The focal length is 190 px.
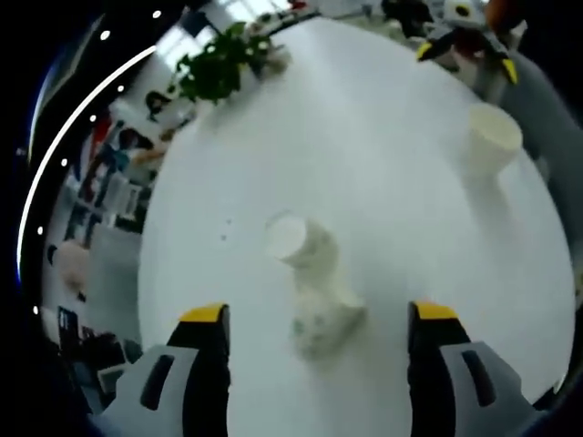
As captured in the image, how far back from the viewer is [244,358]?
255 mm

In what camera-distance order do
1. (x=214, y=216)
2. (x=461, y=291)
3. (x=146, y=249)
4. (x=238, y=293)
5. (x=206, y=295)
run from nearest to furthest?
(x=461, y=291) → (x=238, y=293) → (x=206, y=295) → (x=214, y=216) → (x=146, y=249)

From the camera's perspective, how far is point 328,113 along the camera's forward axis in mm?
364

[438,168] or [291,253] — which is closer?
[291,253]

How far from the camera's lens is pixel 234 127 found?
51.3cm

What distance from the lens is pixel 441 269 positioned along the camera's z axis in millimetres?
195

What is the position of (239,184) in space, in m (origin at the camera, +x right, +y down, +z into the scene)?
(-0.156, -0.085, 0.395)

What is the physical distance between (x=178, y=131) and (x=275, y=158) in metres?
0.98

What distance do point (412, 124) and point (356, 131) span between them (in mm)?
104

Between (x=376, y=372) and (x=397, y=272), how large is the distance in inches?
5.30

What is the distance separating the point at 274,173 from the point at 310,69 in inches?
16.78

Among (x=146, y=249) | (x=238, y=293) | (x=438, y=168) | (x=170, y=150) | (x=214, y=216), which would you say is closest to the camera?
(x=438, y=168)

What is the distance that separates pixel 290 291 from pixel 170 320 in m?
0.39

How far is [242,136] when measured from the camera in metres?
0.47

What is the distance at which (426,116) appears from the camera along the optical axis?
26.8 centimetres

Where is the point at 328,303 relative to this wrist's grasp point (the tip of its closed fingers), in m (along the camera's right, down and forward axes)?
(0.023, 0.044, 0.091)

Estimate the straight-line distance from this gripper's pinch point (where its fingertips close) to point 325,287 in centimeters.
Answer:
12.9

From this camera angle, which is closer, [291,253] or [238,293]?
[291,253]

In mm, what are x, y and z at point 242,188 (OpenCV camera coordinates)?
(-143, -75, 386)

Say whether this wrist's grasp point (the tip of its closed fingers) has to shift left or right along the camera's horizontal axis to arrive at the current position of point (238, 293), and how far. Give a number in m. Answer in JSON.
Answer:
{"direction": "left", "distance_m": 0.123}

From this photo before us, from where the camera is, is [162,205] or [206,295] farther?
[162,205]

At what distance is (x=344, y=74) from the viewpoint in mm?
402

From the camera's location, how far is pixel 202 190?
461 millimetres

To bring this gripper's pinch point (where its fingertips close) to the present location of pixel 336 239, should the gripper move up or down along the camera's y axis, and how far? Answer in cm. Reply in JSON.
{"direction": "up", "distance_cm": 2.8}

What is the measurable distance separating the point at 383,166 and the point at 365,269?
0.511 ft

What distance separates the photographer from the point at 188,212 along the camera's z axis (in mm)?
460

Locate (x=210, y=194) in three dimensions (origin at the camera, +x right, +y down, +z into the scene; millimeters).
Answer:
(-249, -73, 434)
